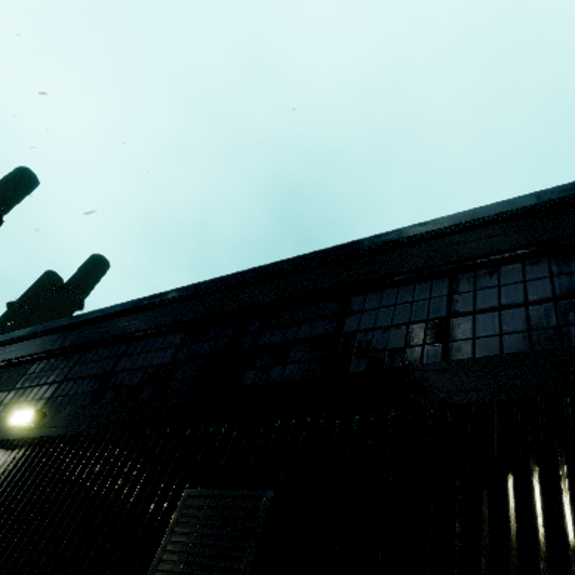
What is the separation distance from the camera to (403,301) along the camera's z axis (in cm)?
536

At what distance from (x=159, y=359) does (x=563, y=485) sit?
5442mm

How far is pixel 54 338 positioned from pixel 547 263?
836 cm

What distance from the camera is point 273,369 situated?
5.47m

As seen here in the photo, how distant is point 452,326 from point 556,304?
925 millimetres

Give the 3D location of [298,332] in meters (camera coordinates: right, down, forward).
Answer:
(0.15, 0.58, 5.82)

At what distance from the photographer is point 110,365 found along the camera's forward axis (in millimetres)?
7488

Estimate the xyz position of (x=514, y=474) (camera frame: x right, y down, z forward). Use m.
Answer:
(1.57, 1.29, 3.08)

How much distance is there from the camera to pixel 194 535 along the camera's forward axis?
3.87m

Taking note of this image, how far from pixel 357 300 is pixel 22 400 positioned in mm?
6049

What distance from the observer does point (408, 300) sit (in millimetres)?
5344

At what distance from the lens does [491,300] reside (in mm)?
4742

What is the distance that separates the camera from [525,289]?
4.64 m

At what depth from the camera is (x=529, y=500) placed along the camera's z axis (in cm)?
290

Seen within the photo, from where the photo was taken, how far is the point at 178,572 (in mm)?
3643

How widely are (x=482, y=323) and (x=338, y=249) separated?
7.67 ft

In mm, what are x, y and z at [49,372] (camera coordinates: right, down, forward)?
(-4195, 1535, 8350)

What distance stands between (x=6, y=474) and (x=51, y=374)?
2.41 meters
